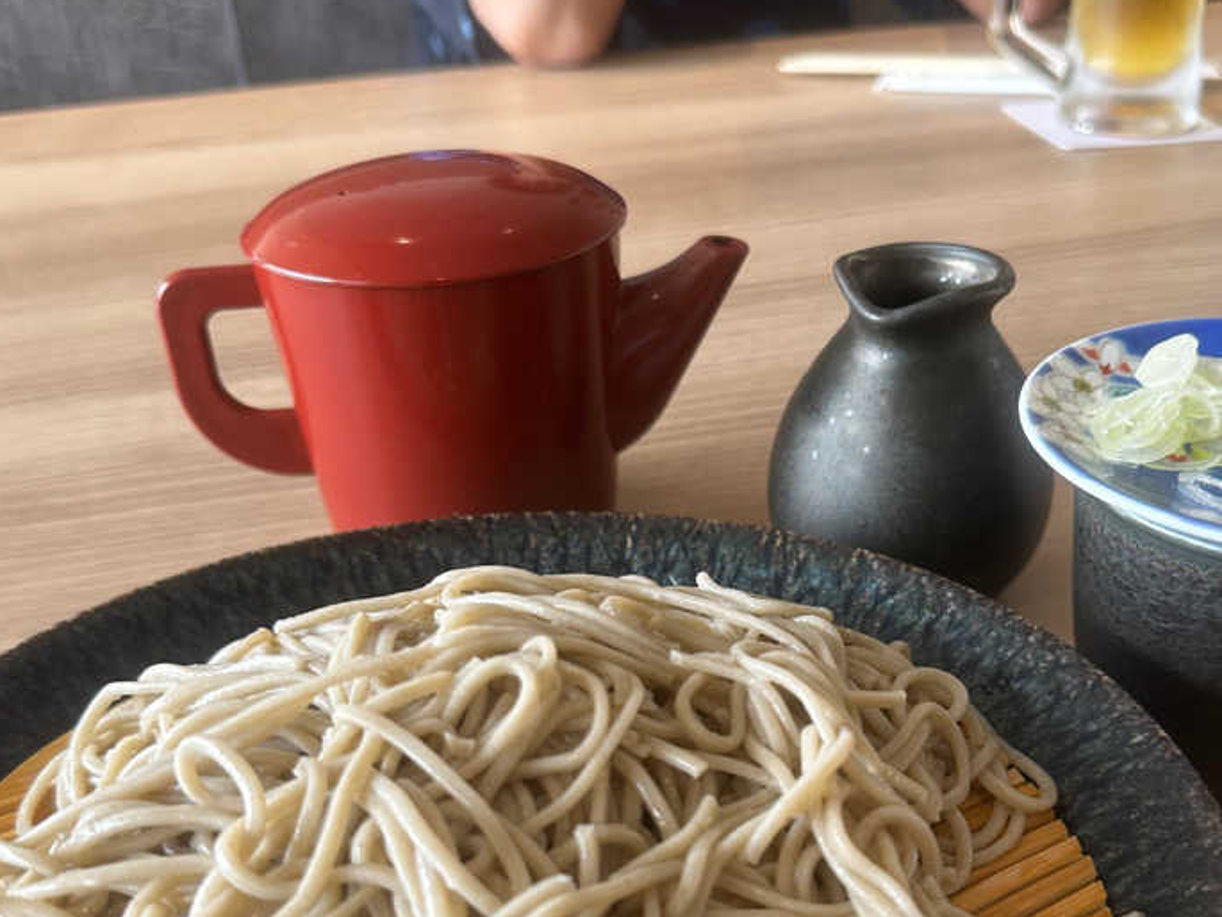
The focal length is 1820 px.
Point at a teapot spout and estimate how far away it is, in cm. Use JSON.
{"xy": [662, 330], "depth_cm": 53.3}
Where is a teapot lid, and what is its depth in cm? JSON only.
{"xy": [432, 218], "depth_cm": 47.4}
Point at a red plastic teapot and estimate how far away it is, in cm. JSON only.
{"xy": [445, 332], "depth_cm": 47.4}
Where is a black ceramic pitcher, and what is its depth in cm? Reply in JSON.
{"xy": [914, 420], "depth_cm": 48.9}
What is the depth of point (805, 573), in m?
0.490
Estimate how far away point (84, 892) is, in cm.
39.2
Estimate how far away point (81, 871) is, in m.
0.391
